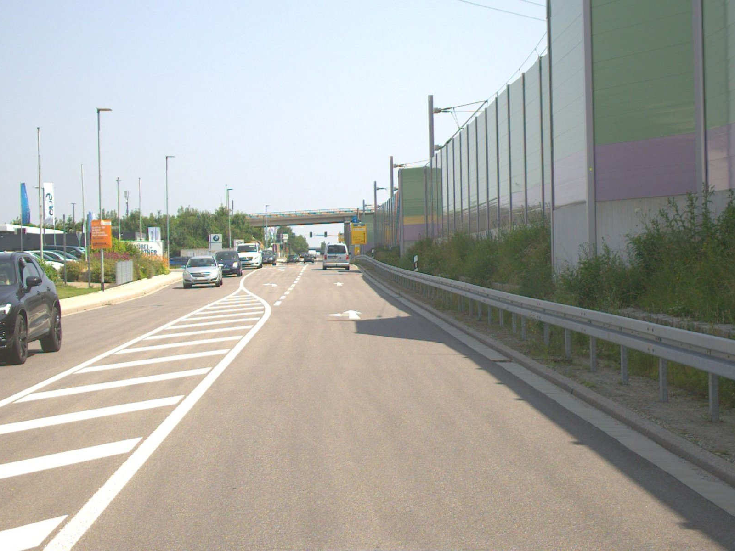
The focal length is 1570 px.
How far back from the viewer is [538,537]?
846 cm

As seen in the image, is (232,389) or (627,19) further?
(627,19)

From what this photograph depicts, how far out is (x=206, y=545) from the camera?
8196mm

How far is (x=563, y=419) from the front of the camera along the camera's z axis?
1442 cm

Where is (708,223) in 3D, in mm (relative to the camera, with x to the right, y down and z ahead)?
(4966, -752, 22890)

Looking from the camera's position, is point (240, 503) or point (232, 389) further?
point (232, 389)

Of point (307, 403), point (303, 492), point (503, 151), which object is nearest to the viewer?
point (303, 492)

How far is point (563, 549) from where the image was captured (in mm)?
8063

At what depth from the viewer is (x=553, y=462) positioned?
447 inches

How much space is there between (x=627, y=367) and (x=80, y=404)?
7135mm

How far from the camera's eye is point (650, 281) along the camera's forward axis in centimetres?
2569

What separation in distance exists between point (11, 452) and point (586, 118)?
20514 mm

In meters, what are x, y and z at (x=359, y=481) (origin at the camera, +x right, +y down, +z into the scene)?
(-0.05, 1.35, 10.34)

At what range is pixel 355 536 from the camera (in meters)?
8.42

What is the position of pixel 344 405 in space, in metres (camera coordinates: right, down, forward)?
(-0.22, 1.27, 15.46)

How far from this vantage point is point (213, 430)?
13188 mm

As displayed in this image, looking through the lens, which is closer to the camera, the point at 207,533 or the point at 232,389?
the point at 207,533

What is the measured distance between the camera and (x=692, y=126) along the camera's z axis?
1042 inches

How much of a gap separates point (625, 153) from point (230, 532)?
20779mm

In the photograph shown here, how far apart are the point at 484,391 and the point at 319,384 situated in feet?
6.29

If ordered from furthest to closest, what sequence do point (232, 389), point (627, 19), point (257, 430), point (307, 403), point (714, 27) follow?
point (627, 19) > point (714, 27) > point (232, 389) > point (307, 403) > point (257, 430)

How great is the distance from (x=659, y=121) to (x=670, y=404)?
1292 centimetres

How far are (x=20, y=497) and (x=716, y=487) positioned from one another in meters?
4.48
